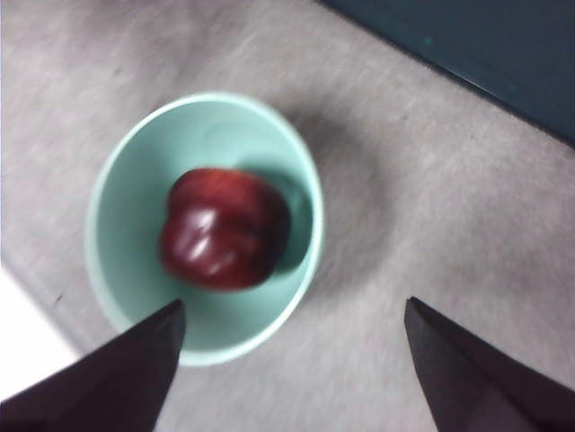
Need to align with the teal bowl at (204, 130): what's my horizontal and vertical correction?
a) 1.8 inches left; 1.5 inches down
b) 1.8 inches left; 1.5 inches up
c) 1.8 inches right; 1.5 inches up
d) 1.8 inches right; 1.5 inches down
b
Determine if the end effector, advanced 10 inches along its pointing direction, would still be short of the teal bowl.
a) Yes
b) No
b
